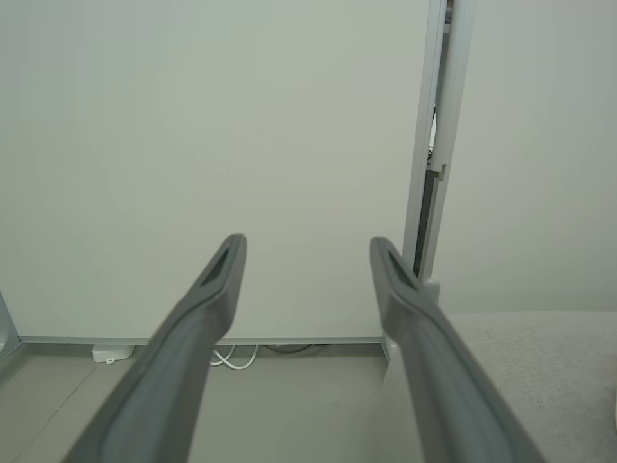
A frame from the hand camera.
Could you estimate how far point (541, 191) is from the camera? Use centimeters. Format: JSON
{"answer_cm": 62.6}
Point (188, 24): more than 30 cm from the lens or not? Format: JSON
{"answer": true}
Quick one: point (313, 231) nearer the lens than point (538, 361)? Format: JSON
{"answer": false}
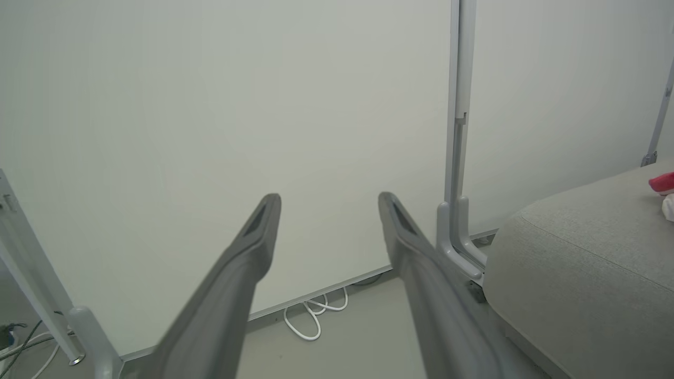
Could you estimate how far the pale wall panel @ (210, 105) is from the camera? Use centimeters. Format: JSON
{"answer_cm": 50.1}
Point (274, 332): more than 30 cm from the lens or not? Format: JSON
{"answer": true}
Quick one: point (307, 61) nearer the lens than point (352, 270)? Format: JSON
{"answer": true}
